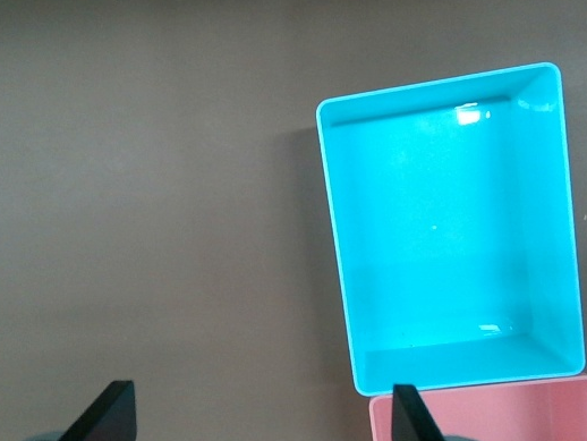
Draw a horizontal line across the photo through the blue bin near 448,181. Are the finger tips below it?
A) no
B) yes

B

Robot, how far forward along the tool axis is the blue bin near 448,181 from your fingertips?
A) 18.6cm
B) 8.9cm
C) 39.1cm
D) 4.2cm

C

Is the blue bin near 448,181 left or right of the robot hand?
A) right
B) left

A

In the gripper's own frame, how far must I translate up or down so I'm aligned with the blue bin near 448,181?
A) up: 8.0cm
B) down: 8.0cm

A

